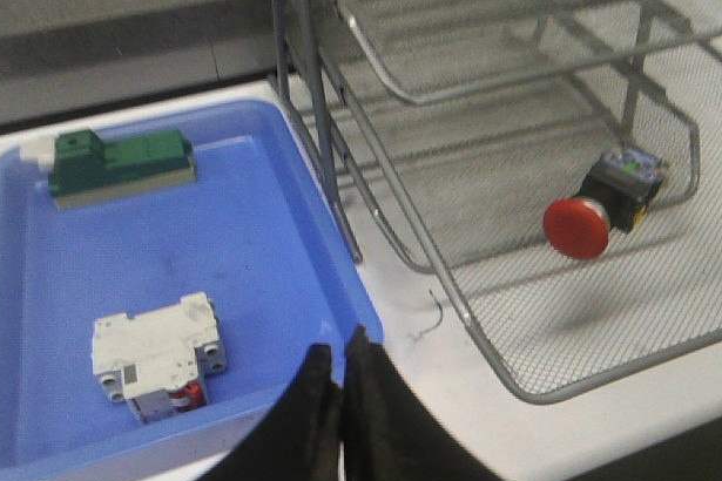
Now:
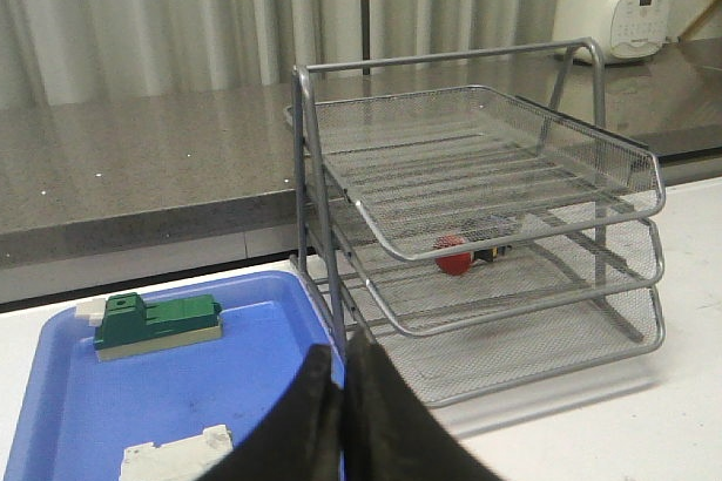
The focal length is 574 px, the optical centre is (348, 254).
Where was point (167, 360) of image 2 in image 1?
[135, 209]
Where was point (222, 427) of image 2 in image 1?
[202, 295]
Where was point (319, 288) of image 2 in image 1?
[304, 119]
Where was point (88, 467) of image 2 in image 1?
[59, 335]
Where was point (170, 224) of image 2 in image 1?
[120, 39]
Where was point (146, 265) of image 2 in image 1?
[98, 90]
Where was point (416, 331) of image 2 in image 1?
[421, 192]
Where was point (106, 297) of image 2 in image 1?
[54, 133]
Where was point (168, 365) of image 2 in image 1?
[137, 215]
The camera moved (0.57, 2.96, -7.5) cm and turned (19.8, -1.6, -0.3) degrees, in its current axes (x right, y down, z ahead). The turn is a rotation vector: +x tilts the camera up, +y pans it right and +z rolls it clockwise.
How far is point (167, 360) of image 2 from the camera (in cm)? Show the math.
Same point in image 1: (135, 209)
Lens distortion: small
Without the rotation = (135, 209) rotated by (-19.8, 1.6, 0.3) degrees = (146, 410)
Shift in y = 410 - 360 = 50 px
Pixels from centre = 410 - 254 = 156 px
Depth = (focal length · move down - pixels from centre · move ahead) / shift = (574 · 2.96 - 156 · (-7.5)) / 50 = (1699.04 - (-1170)) / 50 = 2869.04 / 50 = 57.4 cm
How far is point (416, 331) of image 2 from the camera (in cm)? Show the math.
Same point in image 1: (421, 192)
Lens distortion: small
Without the rotation = (421, 192) rotated by (-19.8, 1.6, 0.3) degrees = (439, 394)
Shift in y = 394 - 331 = 63 px
Pixels from centre = 394 - 254 = 140 px
Depth = (focal length · move down - pixels from centre · move ahead) / shift = (574 · 2.96 - 140 · (-7.5)) / 63 = (1699.04 - (-1050)) / 63 = 2749.04 / 63 = 43.6 cm
